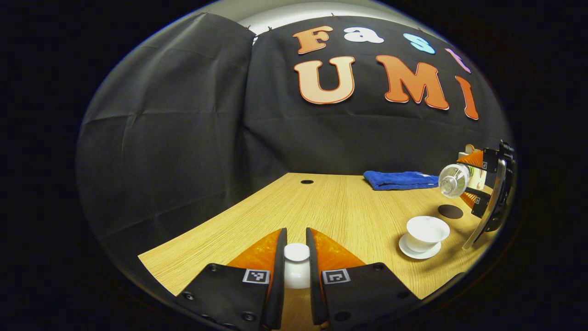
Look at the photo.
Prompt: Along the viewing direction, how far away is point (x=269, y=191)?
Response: 55.1 centimeters.

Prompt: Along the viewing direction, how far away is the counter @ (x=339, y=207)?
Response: 40.5 centimeters.

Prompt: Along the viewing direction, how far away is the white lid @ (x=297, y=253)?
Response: 9.8 centimeters.

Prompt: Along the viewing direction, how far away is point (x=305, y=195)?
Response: 50.8 centimeters.

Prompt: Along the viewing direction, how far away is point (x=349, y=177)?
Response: 69.3 centimeters.

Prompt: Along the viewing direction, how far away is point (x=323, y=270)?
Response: 7.3 centimeters.

